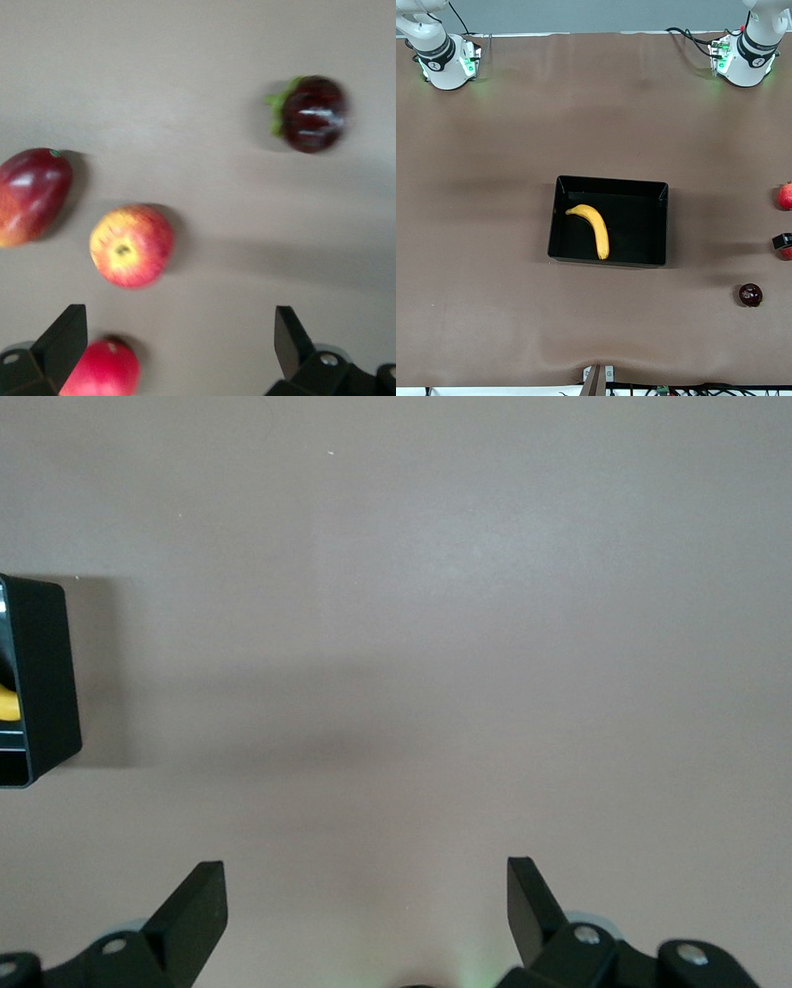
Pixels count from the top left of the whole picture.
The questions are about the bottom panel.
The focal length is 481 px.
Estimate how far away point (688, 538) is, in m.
0.57
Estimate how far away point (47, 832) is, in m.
0.67
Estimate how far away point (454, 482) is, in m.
0.57
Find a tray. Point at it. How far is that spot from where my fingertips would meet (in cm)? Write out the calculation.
Where the fingertips would meet: at (367, 868), depth: about 16.4 cm
Tray: at (37, 681), depth: about 53.7 cm
Forward = object depth - fingertip depth = 53.7 - 16.4 = 37.3 cm
Right of the fingertips: about -39.9 cm
Down from the fingertips: about -7.4 cm
Straight-line distance = sqrt(forward^2 + right^2 + down^2) = sqrt(37.3^2 + (-39.9)^2 + (-7.4)^2) = 55.1 cm
